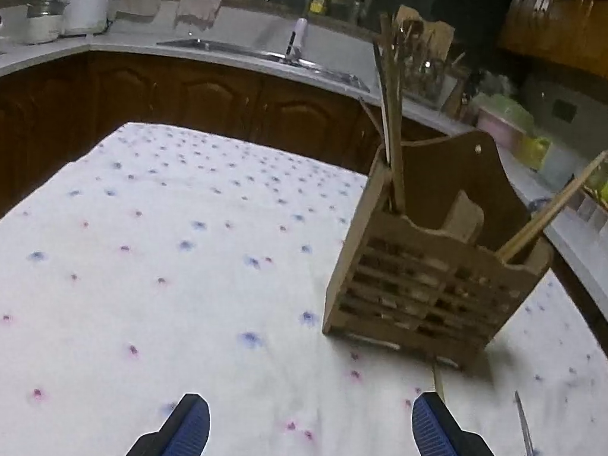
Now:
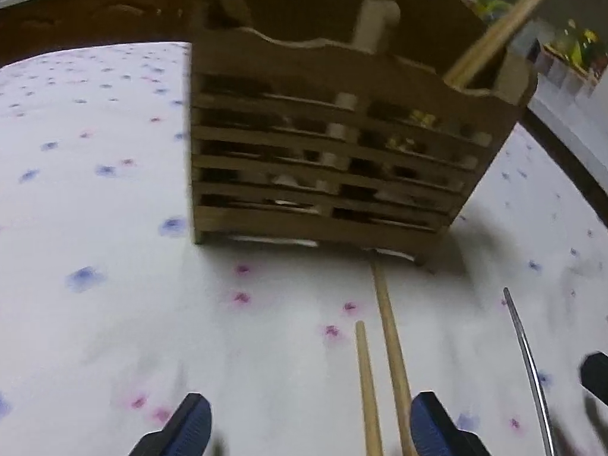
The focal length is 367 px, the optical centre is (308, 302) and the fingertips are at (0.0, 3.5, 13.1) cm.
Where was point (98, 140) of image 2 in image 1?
[240, 233]
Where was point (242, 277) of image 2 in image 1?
[355, 361]
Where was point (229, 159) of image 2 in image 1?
[365, 285]
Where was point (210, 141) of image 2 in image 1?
[358, 272]
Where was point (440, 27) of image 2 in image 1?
[499, 212]
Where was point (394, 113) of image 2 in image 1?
[466, 274]
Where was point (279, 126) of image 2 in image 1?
[401, 273]
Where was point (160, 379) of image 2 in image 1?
[305, 414]
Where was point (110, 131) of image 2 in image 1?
[249, 228]
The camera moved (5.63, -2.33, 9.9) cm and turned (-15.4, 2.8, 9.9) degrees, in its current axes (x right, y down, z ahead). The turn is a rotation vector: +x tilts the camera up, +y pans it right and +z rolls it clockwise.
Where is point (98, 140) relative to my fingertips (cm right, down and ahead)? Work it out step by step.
In image 1: (240, 233)
Lens distortion: too large to triangulate
Depth: about 22.7 cm
Right of the camera: about -16.0 cm
Down from the camera: about -12.4 cm
Offset = (right, down, depth) - fingertips = (-16.0, -12.4, 22.7) - (0.0, 3.5, 13.1) = (-16.0, -15.9, 9.6) cm
If I closed now, would that point be between the fingertips? no
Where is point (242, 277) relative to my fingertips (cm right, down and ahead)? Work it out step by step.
In image 1: (355, 361)
Lens distortion: small
Without the rotation = (355, 361) rotated by (15.4, -2.8, -9.9) degrees = (338, 255)
Disparity in x = 338 - 242 = 96 px
Pixels from centre = 338 - 308 = 30 px
Depth = (focal length * move right - pixels from centre * move ahead) / disparity = (367 * 5.63 - 30 * 9.9) / 96 = (2066.21 - 297) / 96 = 1769.21 / 96 = 18.4 cm
Right of the camera = (x - centre x) * depth / focal length = (242 - 308) * 18.4 / 367 = -3.3 cm
Down from the camera = (y - centre y) * depth / focal length = (277 - 302) * 18.4 / 367 = -1.3 cm
Offset = (right, down, depth) - fingertips = (-3.3, -1.3, 18.4) - (0.0, 3.5, 13.1) = (-3.3, -4.8, 5.3) cm
If I closed now, would that point be between the fingertips? no
